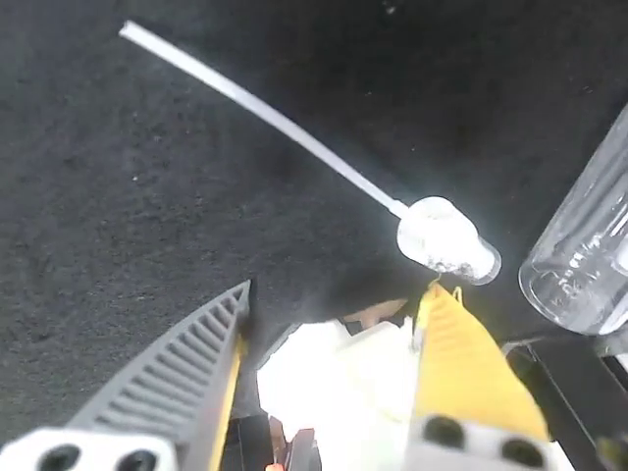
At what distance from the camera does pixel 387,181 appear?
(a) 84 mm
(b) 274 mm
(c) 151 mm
c
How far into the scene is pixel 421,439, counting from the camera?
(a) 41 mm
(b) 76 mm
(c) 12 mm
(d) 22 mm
b
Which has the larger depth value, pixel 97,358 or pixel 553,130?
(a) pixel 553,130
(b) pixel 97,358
b
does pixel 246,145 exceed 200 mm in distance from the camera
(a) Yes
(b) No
b
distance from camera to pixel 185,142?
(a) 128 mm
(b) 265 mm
a
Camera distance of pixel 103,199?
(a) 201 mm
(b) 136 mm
b
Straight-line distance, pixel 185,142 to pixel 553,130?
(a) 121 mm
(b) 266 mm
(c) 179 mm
a
